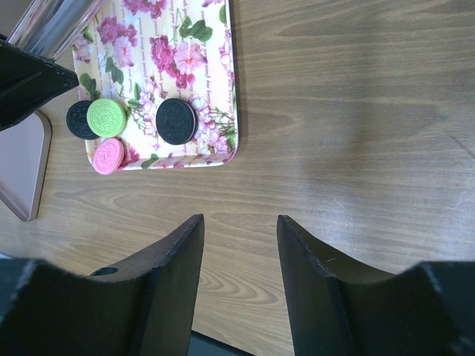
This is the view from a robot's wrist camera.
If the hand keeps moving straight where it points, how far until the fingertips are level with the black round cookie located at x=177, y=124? 0.141 m
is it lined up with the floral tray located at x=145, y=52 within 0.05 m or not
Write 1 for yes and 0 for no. 0
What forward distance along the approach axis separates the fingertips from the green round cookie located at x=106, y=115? 0.182 m
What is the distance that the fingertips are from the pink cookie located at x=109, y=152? 0.246 m
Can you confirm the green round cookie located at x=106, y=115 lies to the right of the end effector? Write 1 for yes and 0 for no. 0
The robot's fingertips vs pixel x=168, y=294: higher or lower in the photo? higher
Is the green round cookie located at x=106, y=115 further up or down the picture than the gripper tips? up
